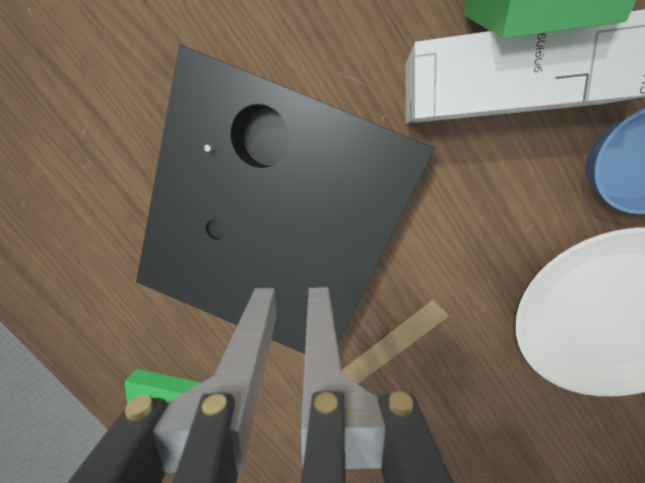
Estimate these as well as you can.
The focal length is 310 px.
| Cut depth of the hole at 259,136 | 2 cm |
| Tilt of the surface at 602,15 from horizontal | 25° |
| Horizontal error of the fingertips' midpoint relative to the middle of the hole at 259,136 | 8 cm |
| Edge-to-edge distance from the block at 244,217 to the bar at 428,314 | 3 cm |
